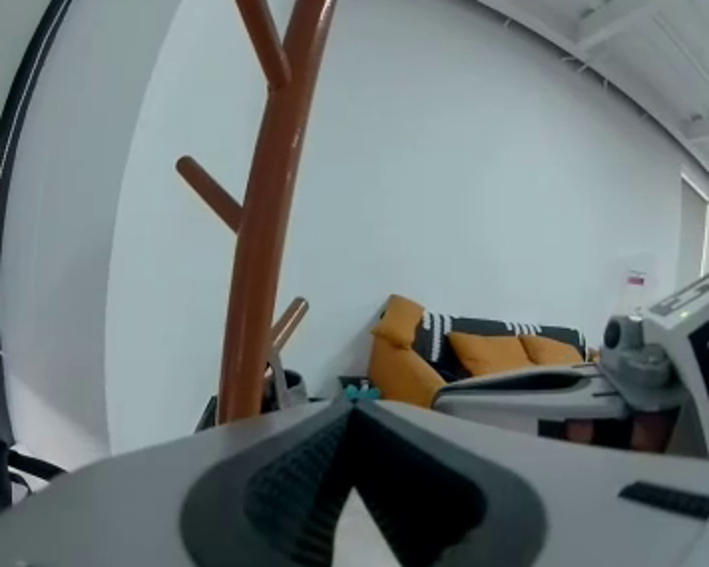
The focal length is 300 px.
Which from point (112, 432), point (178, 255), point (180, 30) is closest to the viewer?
point (180, 30)

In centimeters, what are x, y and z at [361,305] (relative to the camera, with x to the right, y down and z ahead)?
(3.5, 11.1, 150.4)

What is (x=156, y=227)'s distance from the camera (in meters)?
0.496

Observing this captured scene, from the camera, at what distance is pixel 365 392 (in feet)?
4.446

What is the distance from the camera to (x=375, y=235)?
1.470m

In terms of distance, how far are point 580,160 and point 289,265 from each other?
207.7 cm

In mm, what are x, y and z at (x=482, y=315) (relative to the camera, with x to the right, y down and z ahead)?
(742, 191, 1673)

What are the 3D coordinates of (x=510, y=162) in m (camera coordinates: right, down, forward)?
(0.938, -0.713, 1.594)

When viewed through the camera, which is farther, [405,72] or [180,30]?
[405,72]

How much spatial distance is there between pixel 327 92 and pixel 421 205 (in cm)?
74.9

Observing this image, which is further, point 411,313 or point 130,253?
point 411,313

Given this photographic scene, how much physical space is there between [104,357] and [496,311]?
5.893 ft

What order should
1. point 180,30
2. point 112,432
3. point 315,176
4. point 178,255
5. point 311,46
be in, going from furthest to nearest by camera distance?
point 315,176 → point 178,255 → point 112,432 → point 180,30 → point 311,46

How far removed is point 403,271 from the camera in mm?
1528

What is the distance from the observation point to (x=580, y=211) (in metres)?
1.775

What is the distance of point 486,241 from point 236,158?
1.358 metres

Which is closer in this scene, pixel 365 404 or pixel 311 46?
pixel 365 404

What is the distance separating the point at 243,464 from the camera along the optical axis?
0.066 metres

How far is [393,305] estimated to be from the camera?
1447 mm

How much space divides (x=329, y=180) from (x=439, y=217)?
23.90 inches

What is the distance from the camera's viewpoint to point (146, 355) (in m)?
0.538

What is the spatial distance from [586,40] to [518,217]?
4.516 feet

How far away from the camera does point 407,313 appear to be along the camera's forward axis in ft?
4.573
